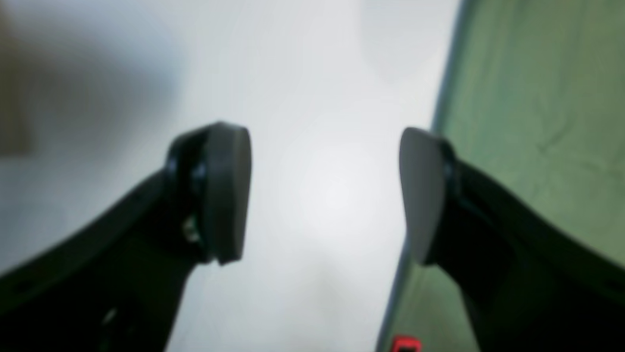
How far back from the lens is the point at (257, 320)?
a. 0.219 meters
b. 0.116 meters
a

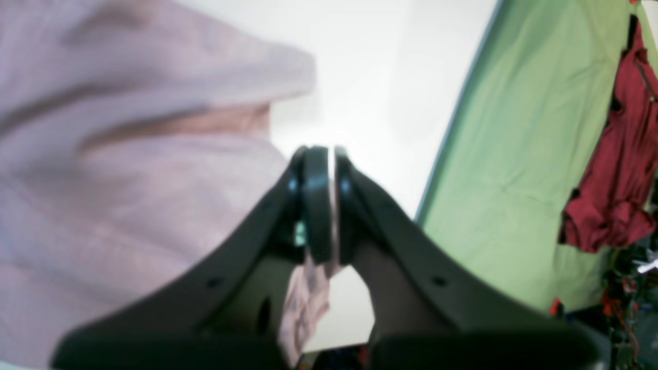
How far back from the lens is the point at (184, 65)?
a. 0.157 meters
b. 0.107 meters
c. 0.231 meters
a

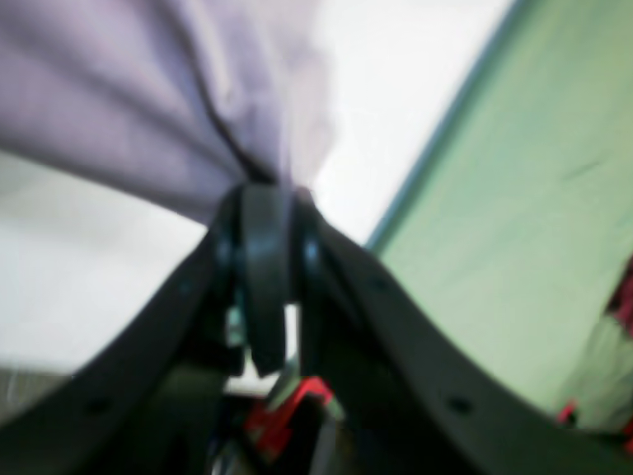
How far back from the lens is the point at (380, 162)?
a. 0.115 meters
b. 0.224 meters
b

